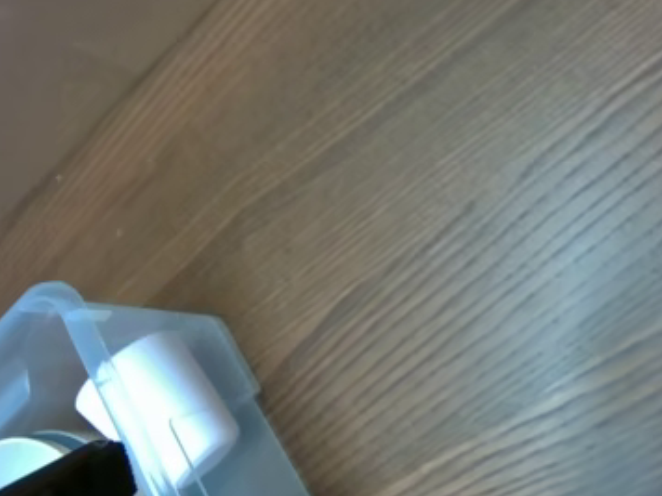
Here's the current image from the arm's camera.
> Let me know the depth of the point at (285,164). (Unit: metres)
I'd estimate 0.447 m.
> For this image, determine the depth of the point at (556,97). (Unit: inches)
13.8 in.
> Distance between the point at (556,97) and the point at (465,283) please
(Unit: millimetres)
That's roughly 126 mm.
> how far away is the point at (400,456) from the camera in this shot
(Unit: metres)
That's 0.384 m.
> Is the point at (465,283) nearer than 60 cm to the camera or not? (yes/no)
yes
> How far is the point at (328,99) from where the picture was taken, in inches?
I'd estimate 17.0 in.
